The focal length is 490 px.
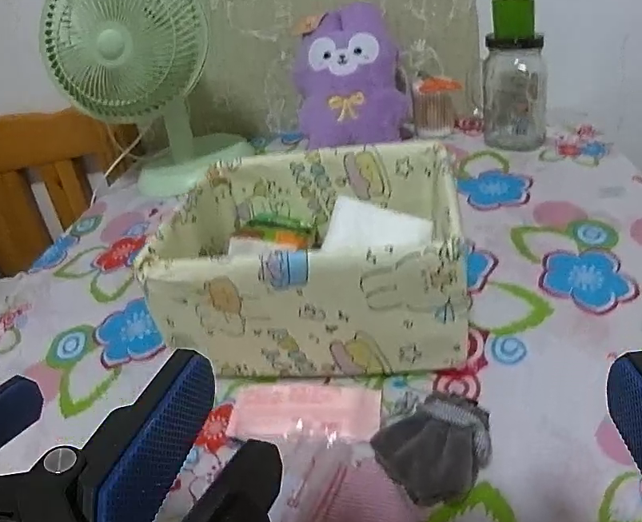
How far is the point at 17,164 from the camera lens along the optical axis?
817 mm

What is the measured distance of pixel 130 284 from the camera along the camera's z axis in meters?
0.458

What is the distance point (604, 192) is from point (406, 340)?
311 millimetres

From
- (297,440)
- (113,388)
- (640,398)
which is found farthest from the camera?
(113,388)

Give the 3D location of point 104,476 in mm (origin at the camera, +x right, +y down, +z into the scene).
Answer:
(-39, 37, 74)

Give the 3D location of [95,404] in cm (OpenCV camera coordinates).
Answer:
(-17.1, 10.7, 33.1)

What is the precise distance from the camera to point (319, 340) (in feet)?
0.959

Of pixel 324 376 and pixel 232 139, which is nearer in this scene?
pixel 324 376

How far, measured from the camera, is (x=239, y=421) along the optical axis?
0.962 ft

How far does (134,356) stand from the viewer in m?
0.369

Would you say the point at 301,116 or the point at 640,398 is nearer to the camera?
the point at 640,398

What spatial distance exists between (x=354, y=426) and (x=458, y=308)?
9.1 centimetres

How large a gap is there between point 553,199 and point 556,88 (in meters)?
0.291

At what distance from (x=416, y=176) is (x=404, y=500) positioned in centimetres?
24.4

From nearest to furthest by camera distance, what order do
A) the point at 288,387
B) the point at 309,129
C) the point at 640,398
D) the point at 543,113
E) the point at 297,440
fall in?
the point at 640,398 → the point at 297,440 → the point at 288,387 → the point at 543,113 → the point at 309,129

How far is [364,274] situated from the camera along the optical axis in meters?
0.258

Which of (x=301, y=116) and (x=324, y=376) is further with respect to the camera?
(x=301, y=116)

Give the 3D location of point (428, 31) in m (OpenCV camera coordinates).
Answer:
(0.144, -0.321, 0.625)

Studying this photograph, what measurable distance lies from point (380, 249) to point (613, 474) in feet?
0.578

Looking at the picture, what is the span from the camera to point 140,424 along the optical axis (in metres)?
0.088

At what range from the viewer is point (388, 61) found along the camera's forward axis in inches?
22.85

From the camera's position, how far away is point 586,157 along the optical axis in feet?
1.694

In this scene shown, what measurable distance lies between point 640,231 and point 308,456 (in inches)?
13.64
